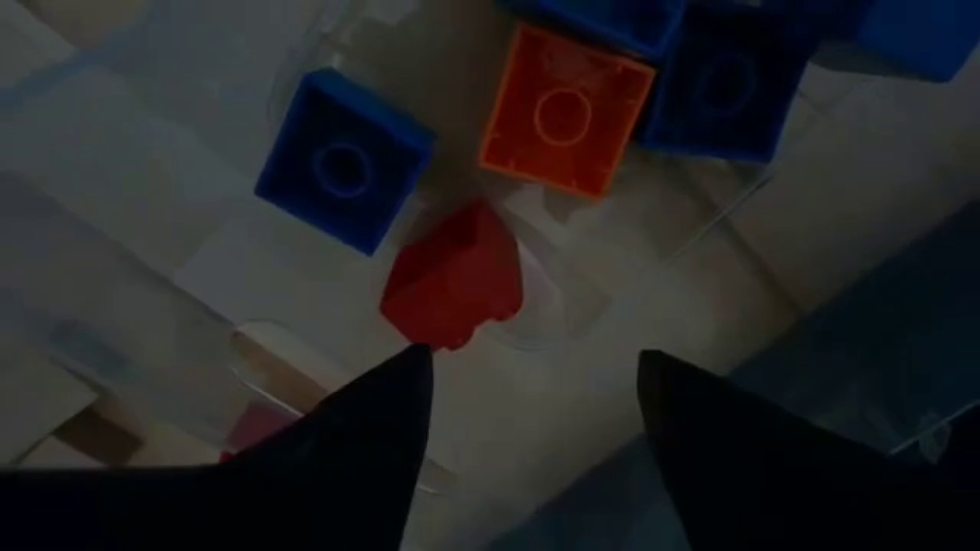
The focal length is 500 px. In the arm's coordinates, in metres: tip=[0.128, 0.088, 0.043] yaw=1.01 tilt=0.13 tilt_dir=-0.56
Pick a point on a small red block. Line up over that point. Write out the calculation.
Small red block: pixel (452, 279)
Going straight down, the gripper lands at: (528, 264)
Error right in the image: about -0.021 m
Error up in the image: about 0.011 m (measured in the arm's xy plane; from this camera angle, the point appears below the landing spot)
Image right, in the arm's axes = (cos(yaw), sin(yaw)) = (cos(1.01), sin(1.01)) = (0.532, 0.847)
Image up, in the arm's axes = (-sin(yaw), cos(yaw)) = (-0.847, 0.532)
Move = error right * image right + error up * image up = -0.021 * (0.532, 0.847) + 0.011 * (-0.847, 0.532) = (-0.020, -0.012) m
Target = tip + move = (0.128, 0.088) + (-0.020, -0.012) = (0.108, 0.076) m
Distance to move = sqrt((-0.020)^2 + (-0.012)^2) = 0.023 m
Lined up to begin with (within 0.02 m)? 0.023 >= 0.02, so no
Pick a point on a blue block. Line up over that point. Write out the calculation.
Blue block: pixel (343, 158)
Going straight down, the gripper lands at: (528, 264)
Error right in the image: about -0.047 m
Error up in the image: about 0.037 m
Image right, in the arm's axes = (cos(yaw), sin(yaw)) = (cos(1.01), sin(1.01)) = (0.532, 0.847)
Image up, in the arm's axes = (-sin(yaw), cos(yaw)) = (-0.847, 0.532)
Move = error right * image right + error up * image up = -0.047 * (0.532, 0.847) + 0.037 * (-0.847, 0.532) = (-0.056, -0.020) m
Target = tip + move = (0.128, 0.088) + (-0.056, -0.020) = (0.072, 0.068) m
Distance to move = sqrt((-0.056)^2 + (-0.020)^2) = 0.059 m
Lined up to begin with (within 0.02 m)? 0.059 >= 0.02, so no
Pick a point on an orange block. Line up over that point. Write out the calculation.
Orange block: pixel (568, 107)
Going straight down, the gripper lands at: (528, 264)
Error right in the image: about 0.007 m
Error up in the image: about 0.049 m
Image right, in the arm's axes = (cos(yaw), sin(yaw)) = (cos(1.01), sin(1.01)) = (0.532, 0.847)
Image up, in the arm's axes = (-sin(yaw), cos(yaw)) = (-0.847, 0.532)
Move = error right * image right + error up * image up = 0.007 * (0.532, 0.847) + 0.049 * (-0.847, 0.532) = (-0.038, 0.032) m
Target = tip + move = (0.128, 0.088) + (-0.038, 0.032) = (0.090, 0.120) m
Distance to move = sqrt((-0.038)^2 + 0.032^2) = 0.050 m
Lined up to begin with (within 0.02 m)? 0.050 >= 0.02, so no
